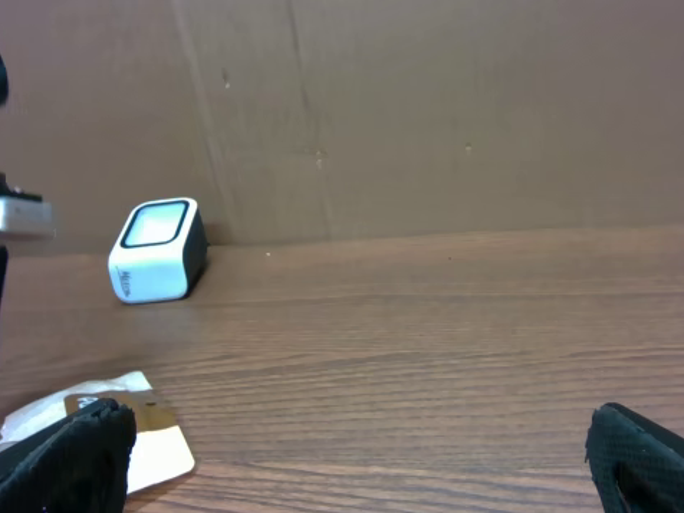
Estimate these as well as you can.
From the lens, the spot at pixel <510, 28> is about 50 cm away.
The spot at pixel <183, 167> is at a depth of 66 cm.
The spot at pixel <667, 267> is at a depth of 46 cm.
In this photo, of the spot at pixel <124, 154> and the spot at pixel <500, 474>, the one closer to the camera is the spot at pixel <500, 474>.
Seen from the camera, the spot at pixel <673, 20> lies at a depth of 46 cm.
The distance between the lens and the spot at pixel <49, 119> is 67 cm.
